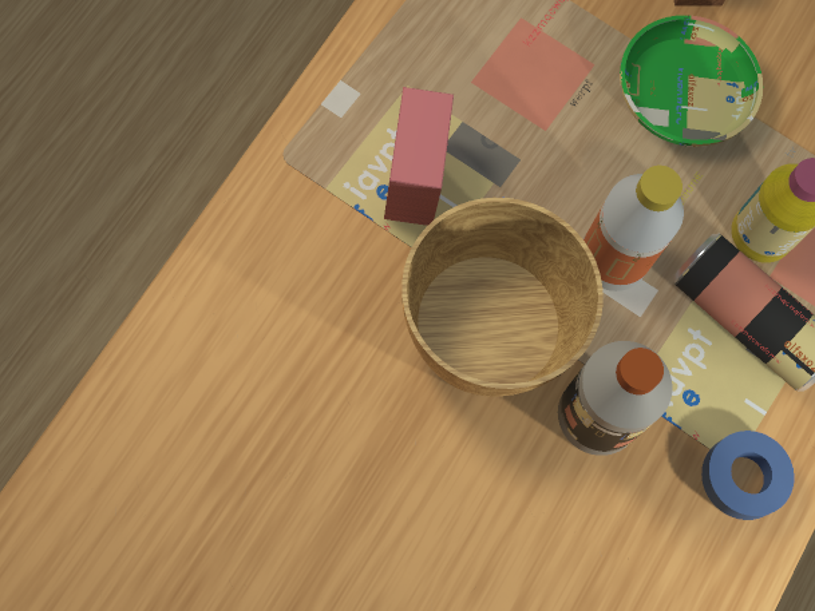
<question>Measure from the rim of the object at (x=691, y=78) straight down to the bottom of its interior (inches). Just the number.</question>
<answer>0.7</answer>
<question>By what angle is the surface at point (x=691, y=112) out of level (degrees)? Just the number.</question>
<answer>0</answer>
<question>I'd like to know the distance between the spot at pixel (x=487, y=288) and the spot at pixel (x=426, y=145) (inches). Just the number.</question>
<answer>5.0</answer>
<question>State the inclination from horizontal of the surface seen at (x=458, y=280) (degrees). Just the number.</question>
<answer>0</answer>
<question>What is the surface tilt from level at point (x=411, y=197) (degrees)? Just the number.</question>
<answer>90</answer>
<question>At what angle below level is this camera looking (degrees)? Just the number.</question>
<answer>71</answer>
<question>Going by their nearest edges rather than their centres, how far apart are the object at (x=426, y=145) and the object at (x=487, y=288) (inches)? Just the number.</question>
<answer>0.8</answer>
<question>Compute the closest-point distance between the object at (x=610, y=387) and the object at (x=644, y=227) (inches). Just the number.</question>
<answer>2.8</answer>
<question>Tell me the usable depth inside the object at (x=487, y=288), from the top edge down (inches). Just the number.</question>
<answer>3.1</answer>
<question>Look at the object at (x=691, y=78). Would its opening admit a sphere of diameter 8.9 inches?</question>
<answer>No.</answer>
